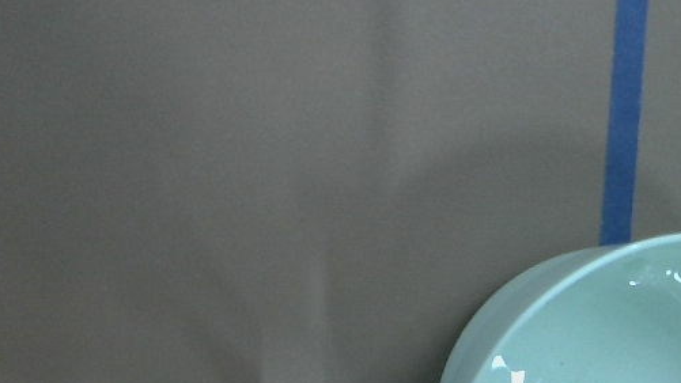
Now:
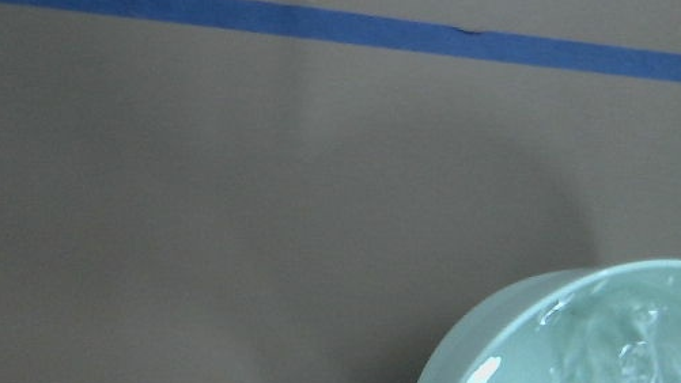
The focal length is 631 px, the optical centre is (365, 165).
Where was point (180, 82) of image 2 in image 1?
out of view
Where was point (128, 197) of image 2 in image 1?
out of view
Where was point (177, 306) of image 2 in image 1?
out of view
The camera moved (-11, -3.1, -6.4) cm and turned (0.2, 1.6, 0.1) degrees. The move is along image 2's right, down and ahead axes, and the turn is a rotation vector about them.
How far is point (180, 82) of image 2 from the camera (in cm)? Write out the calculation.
Same point in image 1: out of view, so can't triangulate
Estimated depth ≈ 20.9 cm
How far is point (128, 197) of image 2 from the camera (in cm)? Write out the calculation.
Same point in image 1: out of view, so can't triangulate
Estimated depth ≈ 20.8 cm
